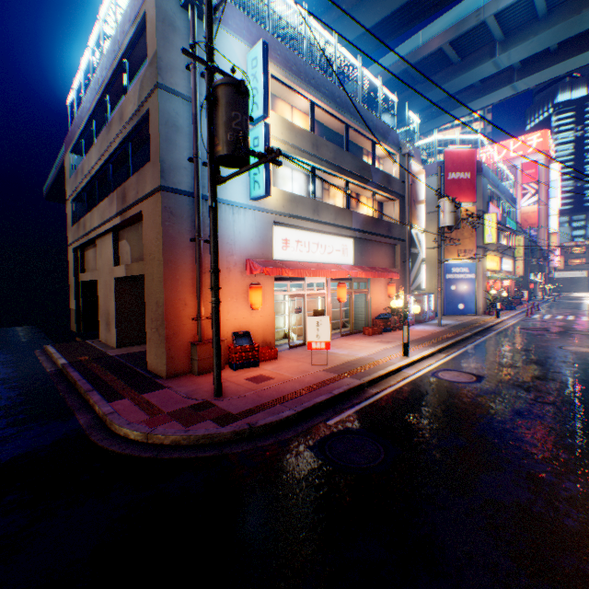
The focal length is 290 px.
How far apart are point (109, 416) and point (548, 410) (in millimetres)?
9860

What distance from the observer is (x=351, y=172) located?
15766mm

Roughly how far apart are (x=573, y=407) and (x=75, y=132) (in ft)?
84.0

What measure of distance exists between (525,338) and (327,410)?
47.0 feet

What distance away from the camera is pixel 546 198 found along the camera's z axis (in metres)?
59.3

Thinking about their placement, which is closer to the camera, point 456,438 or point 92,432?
point 456,438

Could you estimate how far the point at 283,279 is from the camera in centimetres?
1259

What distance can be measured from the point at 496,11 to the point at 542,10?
11.6ft

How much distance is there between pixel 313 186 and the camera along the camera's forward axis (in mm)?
13898

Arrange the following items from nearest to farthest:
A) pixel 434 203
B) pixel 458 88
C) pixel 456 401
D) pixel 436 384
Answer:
pixel 456 401, pixel 436 384, pixel 434 203, pixel 458 88

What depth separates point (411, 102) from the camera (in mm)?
33000

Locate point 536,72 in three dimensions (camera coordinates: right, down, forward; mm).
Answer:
(23622, -21733, 28797)

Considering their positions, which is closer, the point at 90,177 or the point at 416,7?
the point at 90,177

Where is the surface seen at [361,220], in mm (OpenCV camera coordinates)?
(3742, -4155, 16516)

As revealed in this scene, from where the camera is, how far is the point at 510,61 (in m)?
27.1

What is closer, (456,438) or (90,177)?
(456,438)

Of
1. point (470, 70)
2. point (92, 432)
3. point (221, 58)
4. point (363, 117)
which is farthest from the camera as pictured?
point (470, 70)

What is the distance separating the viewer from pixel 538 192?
59.4 meters

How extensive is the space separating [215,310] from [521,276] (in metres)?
52.3

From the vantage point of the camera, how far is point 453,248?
24438 mm

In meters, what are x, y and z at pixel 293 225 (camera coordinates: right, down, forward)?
(-0.06, -3.01, 12.75)

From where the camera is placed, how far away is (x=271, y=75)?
12000 millimetres

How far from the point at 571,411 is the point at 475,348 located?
6911 mm
